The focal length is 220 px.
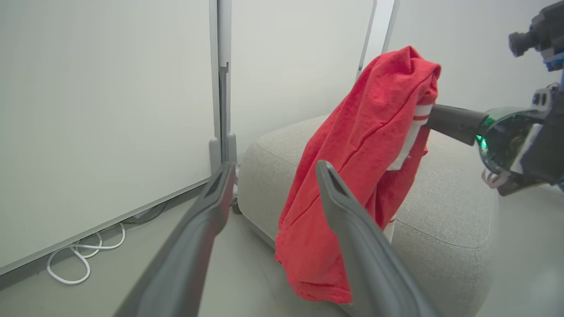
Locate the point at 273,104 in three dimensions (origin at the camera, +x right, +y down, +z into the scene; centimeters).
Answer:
(-3.6, -21.8, 97.0)

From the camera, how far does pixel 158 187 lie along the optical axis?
27.44 inches

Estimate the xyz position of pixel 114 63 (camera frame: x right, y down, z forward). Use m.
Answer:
(-0.396, -0.210, 0.492)

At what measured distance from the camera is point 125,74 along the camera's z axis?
51.6cm

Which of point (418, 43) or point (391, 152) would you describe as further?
point (418, 43)

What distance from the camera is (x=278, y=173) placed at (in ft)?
1.631

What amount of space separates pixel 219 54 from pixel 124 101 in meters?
0.317

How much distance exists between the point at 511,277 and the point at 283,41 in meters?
1.128

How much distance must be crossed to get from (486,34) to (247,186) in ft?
4.260

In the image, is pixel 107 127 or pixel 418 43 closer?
pixel 107 127

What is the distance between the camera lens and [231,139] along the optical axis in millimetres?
854

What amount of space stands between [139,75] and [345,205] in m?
0.643

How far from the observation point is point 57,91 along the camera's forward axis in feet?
1.415

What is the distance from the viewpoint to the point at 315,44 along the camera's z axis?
101.6cm

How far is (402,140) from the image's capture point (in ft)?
0.499

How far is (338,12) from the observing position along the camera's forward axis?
1040mm

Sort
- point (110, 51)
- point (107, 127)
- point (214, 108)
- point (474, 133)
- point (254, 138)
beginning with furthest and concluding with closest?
point (254, 138)
point (214, 108)
point (107, 127)
point (110, 51)
point (474, 133)

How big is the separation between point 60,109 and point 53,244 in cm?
35.5

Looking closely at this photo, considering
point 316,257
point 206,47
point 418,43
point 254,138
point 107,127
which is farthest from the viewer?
point 418,43

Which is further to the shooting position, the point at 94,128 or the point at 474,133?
the point at 94,128

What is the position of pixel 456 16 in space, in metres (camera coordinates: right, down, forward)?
(0.866, -0.673, 1.016)

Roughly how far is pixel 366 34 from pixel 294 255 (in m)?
1.481

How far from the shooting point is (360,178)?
16.8 cm
